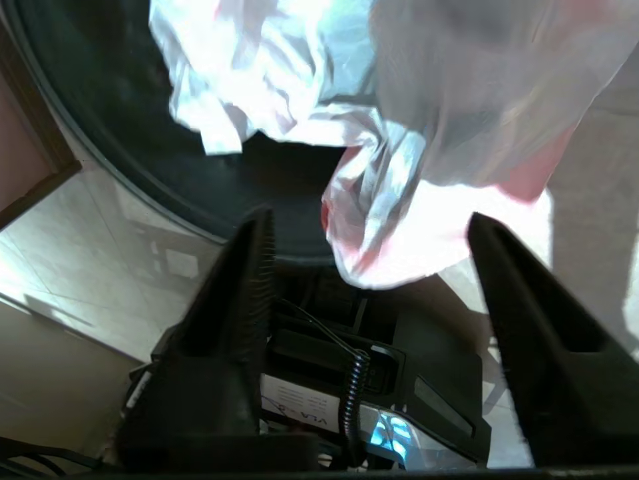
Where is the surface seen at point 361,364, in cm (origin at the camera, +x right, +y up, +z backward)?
(4.6, -13.5, -46.5)

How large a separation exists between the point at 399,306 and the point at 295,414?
0.23m

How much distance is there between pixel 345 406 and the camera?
1.491ft

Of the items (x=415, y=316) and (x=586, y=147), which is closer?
(x=586, y=147)

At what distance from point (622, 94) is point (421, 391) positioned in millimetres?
388

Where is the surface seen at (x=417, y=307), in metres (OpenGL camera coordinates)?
(0.156, -0.107, -0.679)

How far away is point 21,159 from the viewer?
0.73 meters

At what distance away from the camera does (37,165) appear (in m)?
0.76

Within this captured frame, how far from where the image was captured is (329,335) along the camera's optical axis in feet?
1.65

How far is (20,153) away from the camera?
2.380ft

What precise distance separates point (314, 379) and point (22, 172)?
0.61 m

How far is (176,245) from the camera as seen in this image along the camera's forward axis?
2.694ft

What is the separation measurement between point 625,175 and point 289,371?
0.44 metres

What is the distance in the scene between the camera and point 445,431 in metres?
0.50

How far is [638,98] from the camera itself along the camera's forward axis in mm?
412

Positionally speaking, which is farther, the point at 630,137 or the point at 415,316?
the point at 415,316

